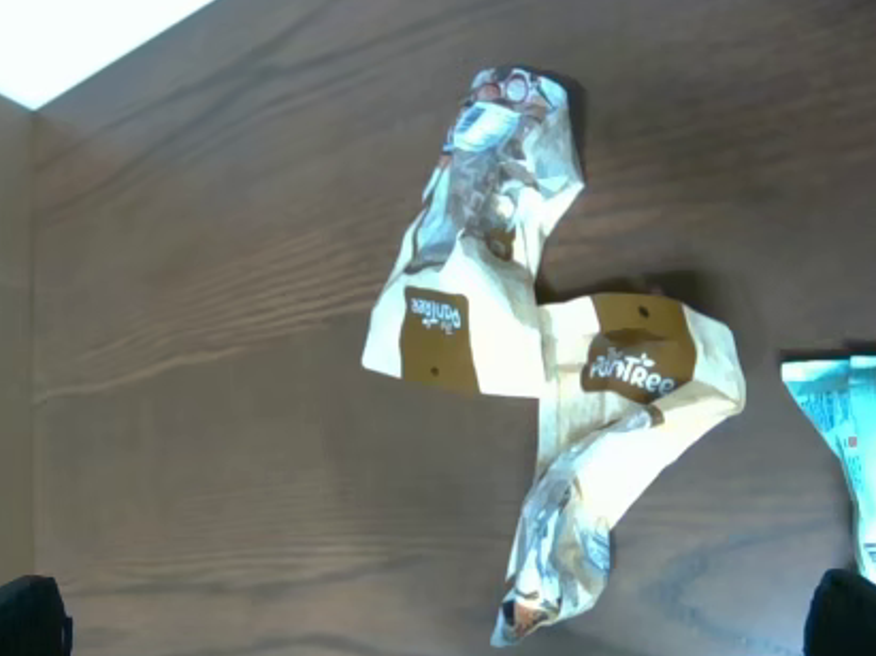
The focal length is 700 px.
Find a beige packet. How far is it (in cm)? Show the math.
Position in the image: (452, 339)
Endpoints: (448, 388), (520, 68)
Size in the image = √((520 - 448)² + (388 - 68)²) = 328 px
Actual size ≈ 21.8 cm
Depth = focal length · actual size / size in the image = 700 · 21.8 / 328 = 46.5 cm
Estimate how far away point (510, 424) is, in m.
0.457
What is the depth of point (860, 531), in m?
0.324
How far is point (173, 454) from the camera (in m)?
0.606
